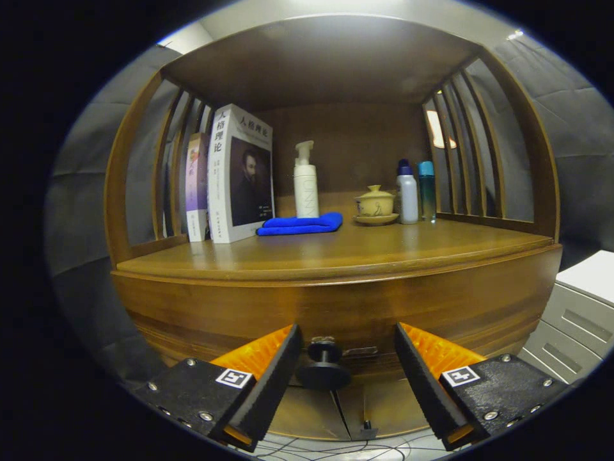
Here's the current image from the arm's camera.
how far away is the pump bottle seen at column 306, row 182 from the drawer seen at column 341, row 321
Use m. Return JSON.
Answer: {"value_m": 0.304}
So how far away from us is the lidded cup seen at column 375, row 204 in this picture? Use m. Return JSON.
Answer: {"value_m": 0.353}
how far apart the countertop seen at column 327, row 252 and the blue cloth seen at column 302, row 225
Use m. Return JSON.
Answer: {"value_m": 0.156}
